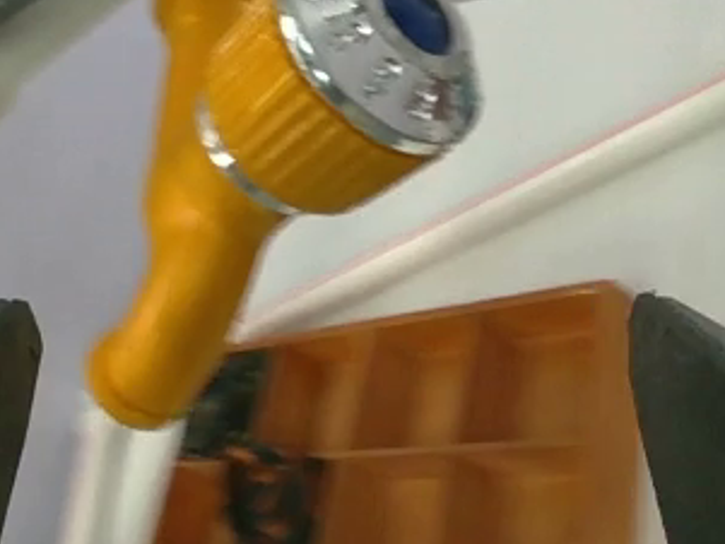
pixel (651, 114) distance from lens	62.1 cm
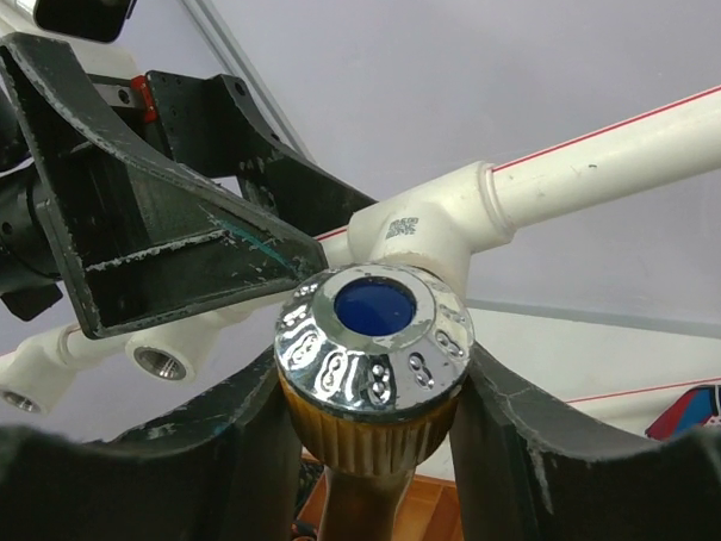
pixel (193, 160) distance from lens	23.7 cm
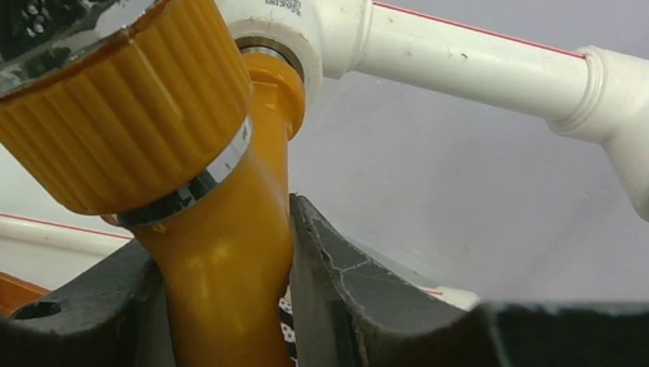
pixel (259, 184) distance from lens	9.2 cm
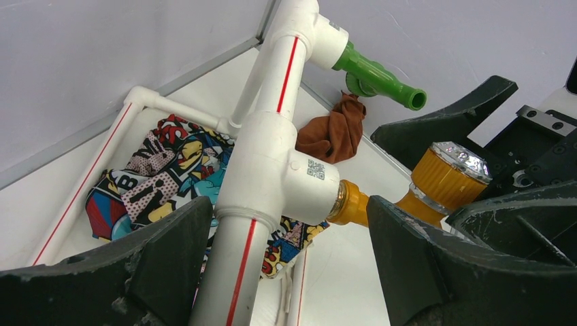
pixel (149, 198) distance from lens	44.2 cm
